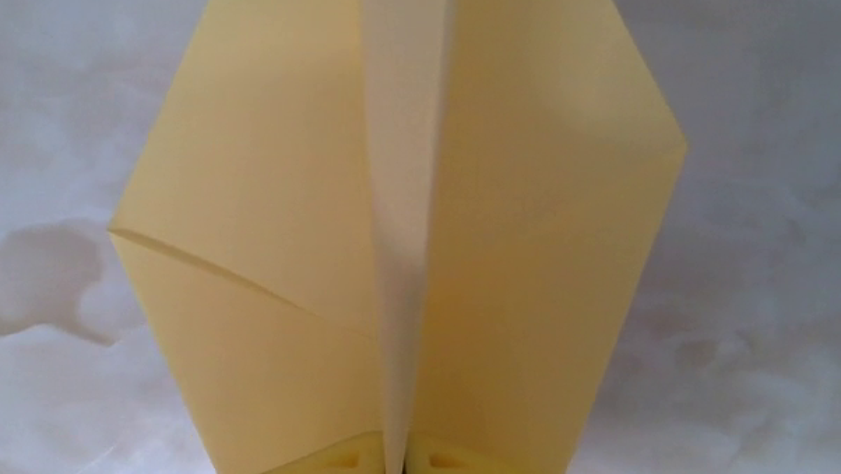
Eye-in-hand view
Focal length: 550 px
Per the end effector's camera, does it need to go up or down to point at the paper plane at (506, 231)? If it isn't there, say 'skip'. up
